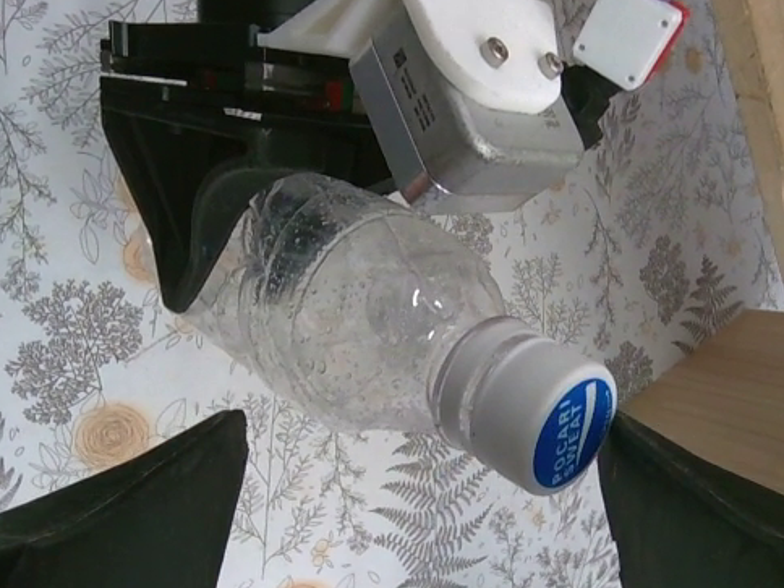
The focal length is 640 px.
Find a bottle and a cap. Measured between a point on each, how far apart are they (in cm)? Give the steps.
Bottle: at (368, 318), depth ≈ 14.7 cm
Cap: at (527, 404), depth ≈ 12.3 cm
Gap in the image plane ≈ 3.7 cm
Depth gap = 14.7 - 12.3 = 2.4 cm
Distance = √(gap in the image plane² + depth gap²) = √(3.7² + 2.4²) = 4.4 cm
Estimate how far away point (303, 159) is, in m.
0.166
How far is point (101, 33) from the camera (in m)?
0.337
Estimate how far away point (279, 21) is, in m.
0.174
